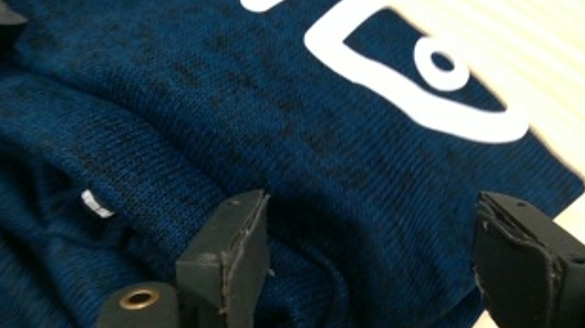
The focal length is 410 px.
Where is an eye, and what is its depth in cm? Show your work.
Pixel: (442, 71)
Endpoints: (415, 47), (461, 87)
Apparent size = √((461 − 415)² + (87 − 47)²) = 61 px
Real size ≈ 2.5 cm
Depth = focal length × real size / apparent size = 410 × 2.5 / 61 = 16.8 cm
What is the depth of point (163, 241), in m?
0.093
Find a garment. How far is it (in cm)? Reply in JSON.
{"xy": [169, 99], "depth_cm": 12.1}
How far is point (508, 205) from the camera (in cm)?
9.0
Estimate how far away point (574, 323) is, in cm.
6.7
